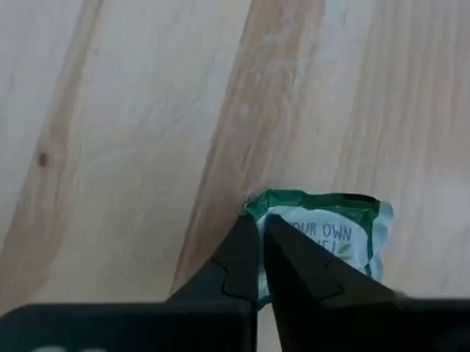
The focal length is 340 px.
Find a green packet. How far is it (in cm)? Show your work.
Pixel: (344, 220)
Opposite edges: (261, 194), (385, 242)
Size in pixels = sqrt((385 - 261)^2 + (242 - 194)^2) = 133 px
True size ≈ 4.1 cm
Distance from the camera = focal length * true size / size in pixels = 340 * 4.1 / 133 = 10.5 cm
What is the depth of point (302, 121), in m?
0.102
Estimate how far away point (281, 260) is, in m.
0.080
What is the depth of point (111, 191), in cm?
8.8
